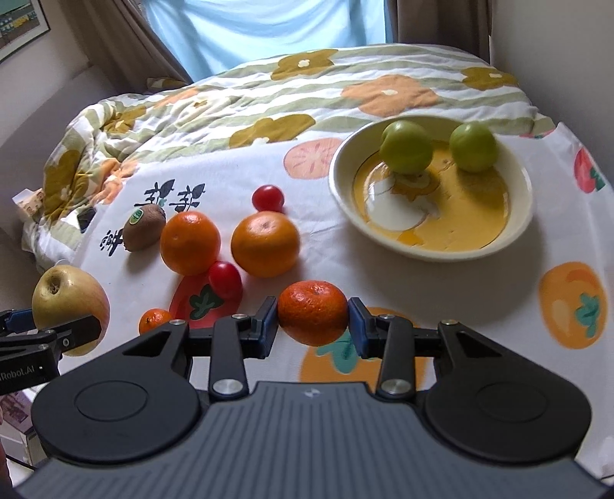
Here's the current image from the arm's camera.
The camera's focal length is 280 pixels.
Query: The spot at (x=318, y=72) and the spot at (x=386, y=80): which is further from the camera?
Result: spot at (x=318, y=72)
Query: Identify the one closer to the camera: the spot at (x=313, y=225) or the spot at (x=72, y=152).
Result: spot at (x=313, y=225)
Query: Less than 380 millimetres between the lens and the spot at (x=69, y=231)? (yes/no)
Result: No
